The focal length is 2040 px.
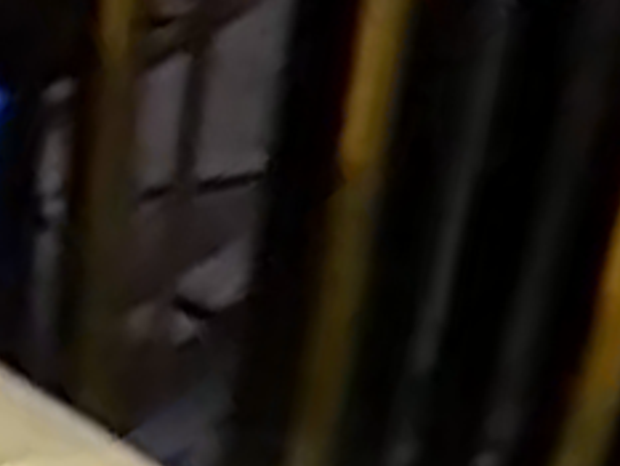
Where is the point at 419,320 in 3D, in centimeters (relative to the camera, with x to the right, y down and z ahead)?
(6.1, 5.0, 118.5)

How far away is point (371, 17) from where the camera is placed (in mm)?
936

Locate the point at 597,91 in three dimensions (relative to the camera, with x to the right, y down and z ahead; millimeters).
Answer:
(152, -76, 1118)

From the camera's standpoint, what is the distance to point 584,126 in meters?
1.13

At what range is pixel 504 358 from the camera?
1194 mm

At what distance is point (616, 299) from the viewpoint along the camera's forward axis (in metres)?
0.92

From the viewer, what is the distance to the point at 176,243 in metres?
2.04

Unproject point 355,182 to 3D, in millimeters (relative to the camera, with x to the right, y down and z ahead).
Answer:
(22, -25, 1013)

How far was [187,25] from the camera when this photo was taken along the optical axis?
5.975 ft

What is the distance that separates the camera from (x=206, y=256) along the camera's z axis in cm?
206.5

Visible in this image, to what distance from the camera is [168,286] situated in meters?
2.09

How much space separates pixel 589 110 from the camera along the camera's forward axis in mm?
1125
